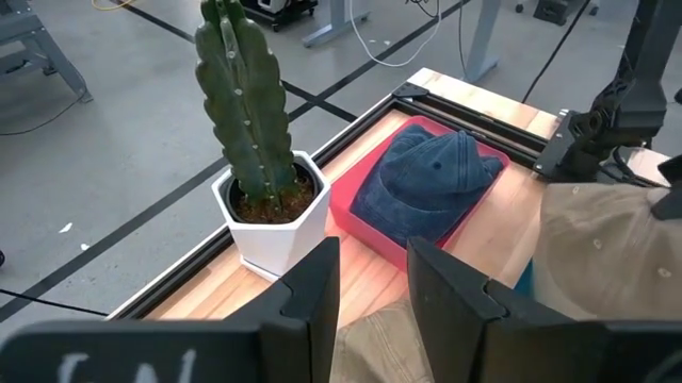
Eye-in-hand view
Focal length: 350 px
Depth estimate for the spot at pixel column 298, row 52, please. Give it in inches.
108.9 inches
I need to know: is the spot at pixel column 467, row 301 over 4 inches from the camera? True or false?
false
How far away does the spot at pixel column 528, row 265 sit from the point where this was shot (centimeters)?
49.9 centimeters
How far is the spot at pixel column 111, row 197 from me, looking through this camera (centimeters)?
177.0 centimeters
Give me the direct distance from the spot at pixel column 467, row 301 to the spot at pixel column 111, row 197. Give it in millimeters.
2100 millimeters
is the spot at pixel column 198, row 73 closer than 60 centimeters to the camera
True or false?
true
